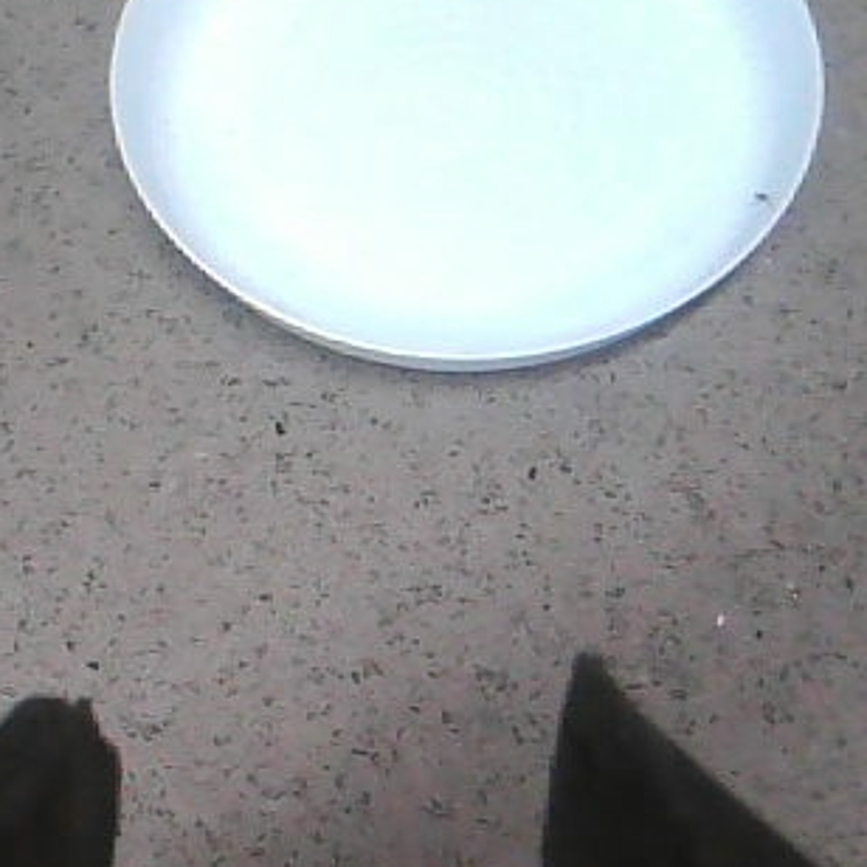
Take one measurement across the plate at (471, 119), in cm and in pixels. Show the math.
True span ≈ 18.0 cm
Opposite edges: (114, 118), (820, 118)
Span in the image = 820 - 114 = 706 px
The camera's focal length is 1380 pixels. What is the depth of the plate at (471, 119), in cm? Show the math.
Distance = focal length * true span / span in the image = 1380 * 18.0 / 706 = 35.2 cm
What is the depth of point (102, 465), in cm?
33.2
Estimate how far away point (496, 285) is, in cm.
34.5
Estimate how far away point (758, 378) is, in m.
0.34
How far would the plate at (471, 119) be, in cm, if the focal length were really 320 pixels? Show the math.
Distance = focal length * true span / span in the image = 320 * 18.0 / 706 = 8.2 cm
